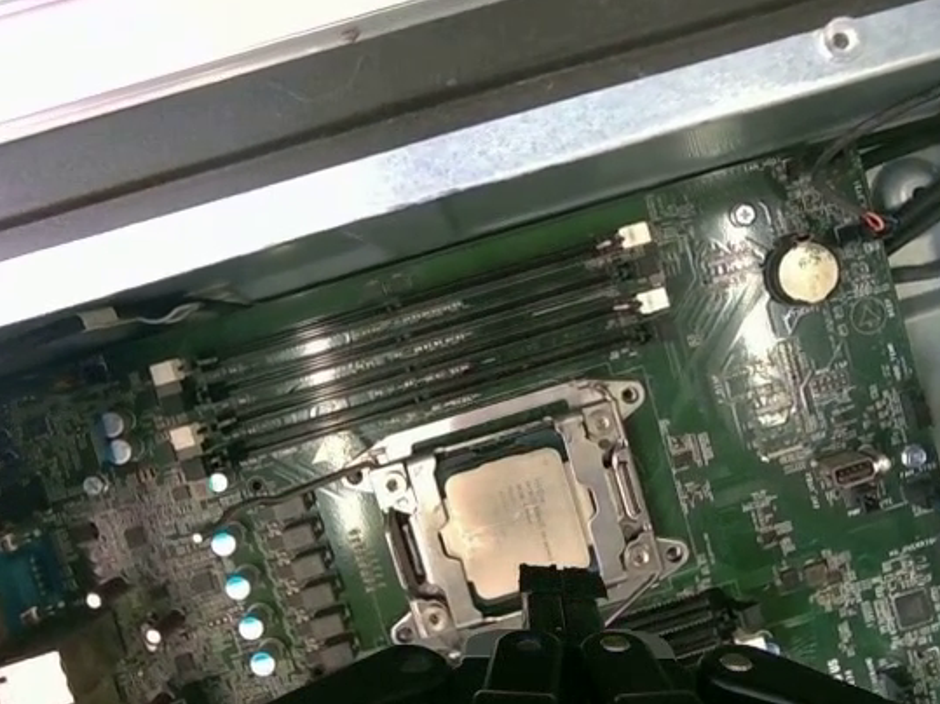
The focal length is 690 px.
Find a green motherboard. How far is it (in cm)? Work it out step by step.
Position in the image: (773, 441)
Opposite edges: (9, 623), (927, 429)
Size in the image = √((927 − 9)² + (623 − 429)²) = 938 px
Actual size ≈ 30.8 cm
Distance = focal length × actual size ÷ size in the image = 690 × 30.8 ÷ 938 = 22.7 cm
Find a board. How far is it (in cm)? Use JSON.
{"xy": [766, 385], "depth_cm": 23.3}
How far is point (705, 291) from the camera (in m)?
0.23
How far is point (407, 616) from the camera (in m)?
0.23
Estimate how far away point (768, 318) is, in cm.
23.2
